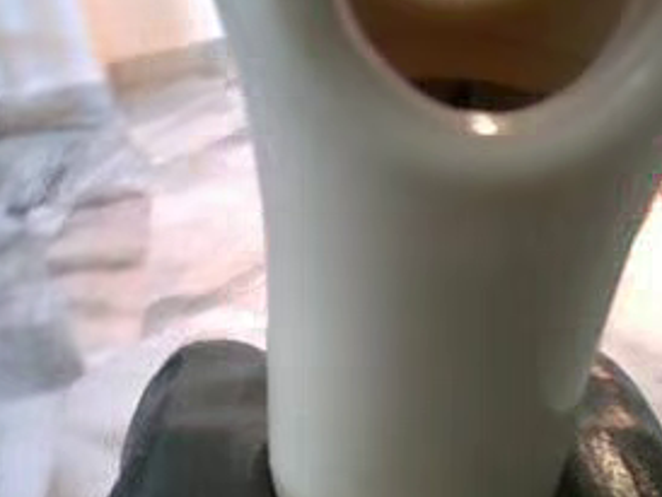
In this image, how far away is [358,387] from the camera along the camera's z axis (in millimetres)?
59

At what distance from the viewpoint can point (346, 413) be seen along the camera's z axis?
0.06 metres

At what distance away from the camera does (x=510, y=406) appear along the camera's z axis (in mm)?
60

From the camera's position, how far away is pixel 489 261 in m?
0.06

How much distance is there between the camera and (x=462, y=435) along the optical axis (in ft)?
0.20

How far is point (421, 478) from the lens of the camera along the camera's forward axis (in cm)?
6.1

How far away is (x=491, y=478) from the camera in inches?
2.45

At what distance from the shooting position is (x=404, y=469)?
2.41 inches

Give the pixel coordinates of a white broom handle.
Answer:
(450, 232)
